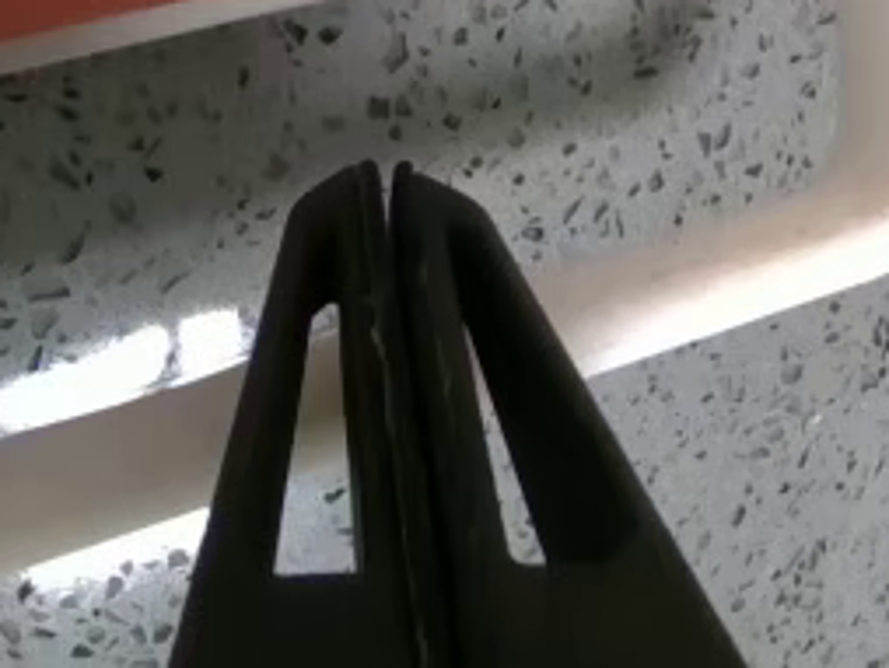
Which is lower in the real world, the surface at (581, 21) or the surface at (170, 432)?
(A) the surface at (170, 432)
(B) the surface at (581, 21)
(B)
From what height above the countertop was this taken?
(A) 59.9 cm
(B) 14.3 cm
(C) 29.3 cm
(B)
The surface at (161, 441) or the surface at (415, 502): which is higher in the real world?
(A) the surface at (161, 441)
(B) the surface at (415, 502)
(B)
